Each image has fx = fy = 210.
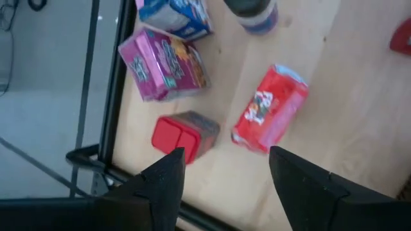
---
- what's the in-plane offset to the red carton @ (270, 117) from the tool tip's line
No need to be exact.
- Right 4 centimetres; up 0 centimetres.
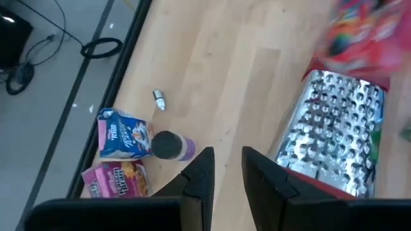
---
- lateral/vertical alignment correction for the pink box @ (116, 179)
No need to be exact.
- Left 16 centimetres; down 16 centimetres.
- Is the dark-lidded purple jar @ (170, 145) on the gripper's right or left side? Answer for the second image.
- Left.
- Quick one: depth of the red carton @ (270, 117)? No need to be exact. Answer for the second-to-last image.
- 16 centimetres.
